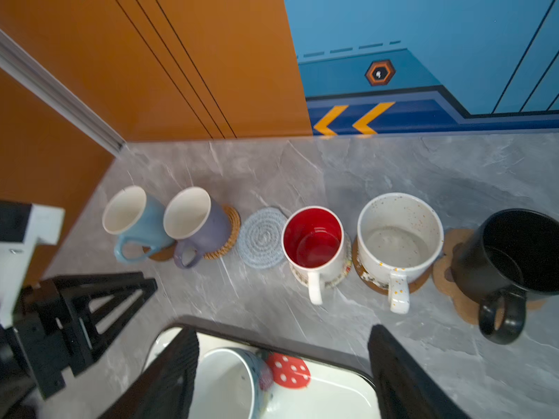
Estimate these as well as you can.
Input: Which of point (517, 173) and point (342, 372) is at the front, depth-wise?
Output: point (342, 372)
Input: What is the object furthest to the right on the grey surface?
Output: A black mug
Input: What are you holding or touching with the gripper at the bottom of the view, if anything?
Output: I don't appear to be holding anything; the black fingers are open and apart.
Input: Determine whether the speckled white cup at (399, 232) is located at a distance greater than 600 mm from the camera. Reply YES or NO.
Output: NO
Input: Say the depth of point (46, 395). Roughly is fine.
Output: 186 mm
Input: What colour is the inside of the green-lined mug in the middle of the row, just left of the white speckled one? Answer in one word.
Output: Red
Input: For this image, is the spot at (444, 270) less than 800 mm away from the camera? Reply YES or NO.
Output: YES
